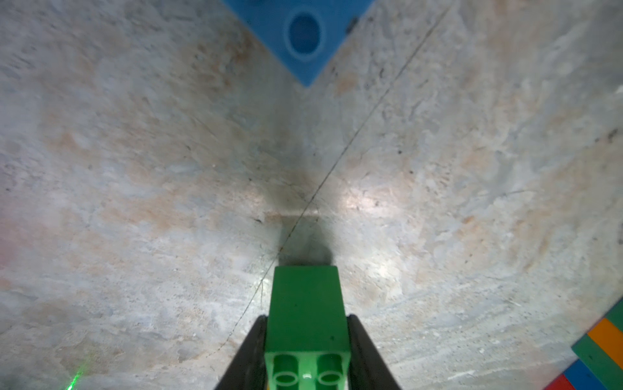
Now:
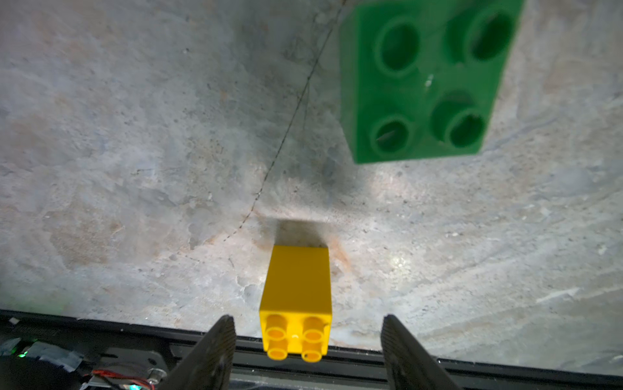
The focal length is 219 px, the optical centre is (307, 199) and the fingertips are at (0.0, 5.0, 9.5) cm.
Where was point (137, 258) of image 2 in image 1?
[134, 369]
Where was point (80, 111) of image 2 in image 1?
[95, 296]
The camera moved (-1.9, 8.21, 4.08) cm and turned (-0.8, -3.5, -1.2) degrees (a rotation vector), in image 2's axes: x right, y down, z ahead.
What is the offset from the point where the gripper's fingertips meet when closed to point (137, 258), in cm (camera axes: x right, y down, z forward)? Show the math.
Same point in image 1: (134, 369)
Lens distortion: small, but non-square pixels can throw off triangulation
Estimated depth ≈ 13.4 cm
Right of the camera ≈ -10.4 cm
Down from the camera ≈ 3.4 cm
Offset = (right, down, depth) − fingertips = (-10.4, 3.4, 13.4) − (0.0, 5.0, 9.5) = (-10.4, -1.6, 3.9) cm
Between the fingers? no
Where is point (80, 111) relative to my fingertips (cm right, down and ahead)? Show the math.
Same point in image 1: (95, 296)
Lens distortion: small
Corrected for the turn = (95, 296) rotated by (0.8, 3.5, 1.2) degrees = (119, 283)
Parallax in y = 283 − 111 = 172 px
Pixels from centre = 283 − 199 = 84 px
Depth = (focal length × move down − pixels from centre × move ahead) ÷ parallax = (219 × 8.21 − 84 × 4.08) ÷ 172 = (1797.99 − 342.72) ÷ 172 = 1455.27 ÷ 172 = 8.5 cm
Right of the camera ≈ -8.8 cm
Down from the camera ≈ -3.2 cm
Offset = (right, down, depth) − fingertips = (-8.8, -3.2, 8.5) − (0.0, 5.0, 9.5) = (-8.8, -8.2, -1.0) cm
Between the fingers? no
